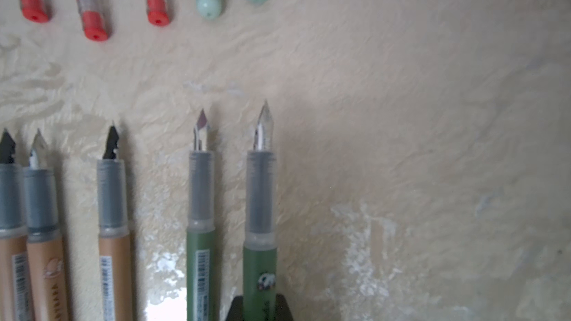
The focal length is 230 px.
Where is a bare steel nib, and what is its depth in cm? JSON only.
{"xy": [40, 149], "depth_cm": 10.2}
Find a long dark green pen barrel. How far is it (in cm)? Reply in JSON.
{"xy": [200, 232], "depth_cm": 9.4}
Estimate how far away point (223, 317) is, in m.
0.107
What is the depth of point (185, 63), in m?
0.100
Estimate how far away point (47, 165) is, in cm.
10.5
